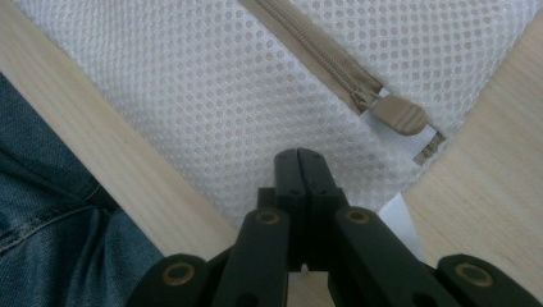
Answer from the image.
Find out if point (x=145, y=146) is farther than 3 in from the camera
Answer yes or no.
Yes.
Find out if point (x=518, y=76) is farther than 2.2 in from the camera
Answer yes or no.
Yes.
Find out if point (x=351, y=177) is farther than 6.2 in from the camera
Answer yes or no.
No.
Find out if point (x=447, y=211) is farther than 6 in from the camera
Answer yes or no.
No.
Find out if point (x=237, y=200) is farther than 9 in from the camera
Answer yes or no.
No.
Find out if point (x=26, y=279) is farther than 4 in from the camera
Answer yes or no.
Yes.
